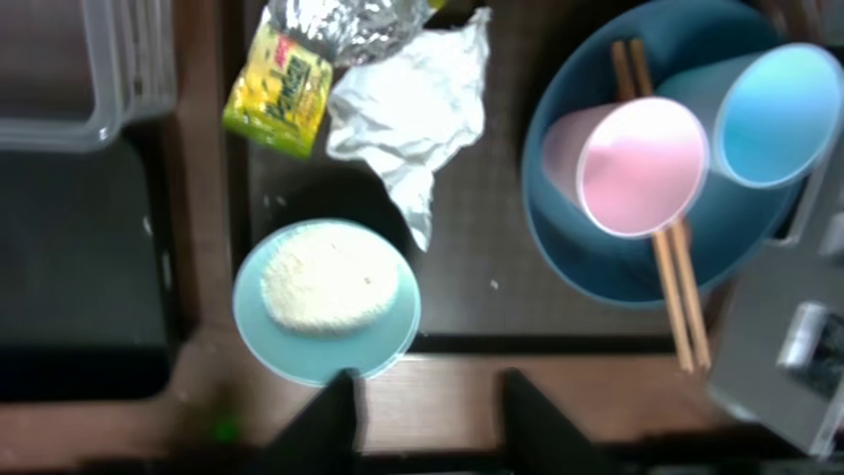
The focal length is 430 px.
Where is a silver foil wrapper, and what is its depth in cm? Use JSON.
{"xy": [352, 31], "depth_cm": 25.7}
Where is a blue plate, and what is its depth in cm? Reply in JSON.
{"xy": [695, 32], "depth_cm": 27.6}
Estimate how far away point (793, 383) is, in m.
0.326
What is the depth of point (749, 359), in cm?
36.1
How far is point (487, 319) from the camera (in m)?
0.353
